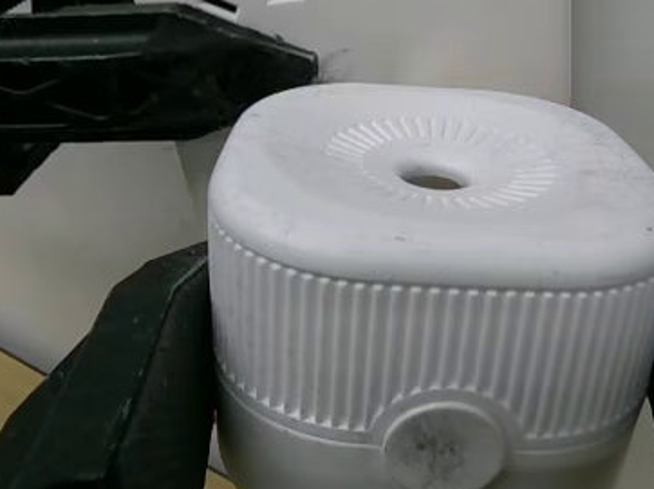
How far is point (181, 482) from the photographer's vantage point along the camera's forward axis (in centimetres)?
7.7

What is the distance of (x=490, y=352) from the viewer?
0.071 meters

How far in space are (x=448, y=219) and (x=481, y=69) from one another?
83 millimetres

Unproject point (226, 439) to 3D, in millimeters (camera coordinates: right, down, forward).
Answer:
(-12, 23, 88)

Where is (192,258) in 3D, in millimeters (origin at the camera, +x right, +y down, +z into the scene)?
(-16, 2, 88)

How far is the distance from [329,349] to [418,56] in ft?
0.298

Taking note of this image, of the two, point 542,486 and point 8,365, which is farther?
point 8,365

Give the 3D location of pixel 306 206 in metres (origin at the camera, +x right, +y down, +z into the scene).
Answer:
(-0.002, -0.004, 0.073)

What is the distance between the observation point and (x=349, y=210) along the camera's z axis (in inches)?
2.87

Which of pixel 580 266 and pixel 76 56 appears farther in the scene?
pixel 76 56

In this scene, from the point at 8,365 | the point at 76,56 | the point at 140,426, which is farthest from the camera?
the point at 8,365

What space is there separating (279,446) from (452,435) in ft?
0.064

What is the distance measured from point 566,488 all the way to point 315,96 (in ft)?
0.218

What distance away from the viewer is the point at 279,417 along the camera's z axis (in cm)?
7.8

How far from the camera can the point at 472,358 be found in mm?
71

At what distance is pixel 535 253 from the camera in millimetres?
69

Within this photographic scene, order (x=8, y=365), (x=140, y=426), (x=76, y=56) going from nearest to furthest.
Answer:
(x=140, y=426), (x=76, y=56), (x=8, y=365)

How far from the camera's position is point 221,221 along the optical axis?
0.076m

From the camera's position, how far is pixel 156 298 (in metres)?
0.079

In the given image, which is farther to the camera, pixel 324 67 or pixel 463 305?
pixel 324 67

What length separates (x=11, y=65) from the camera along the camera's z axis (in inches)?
5.15
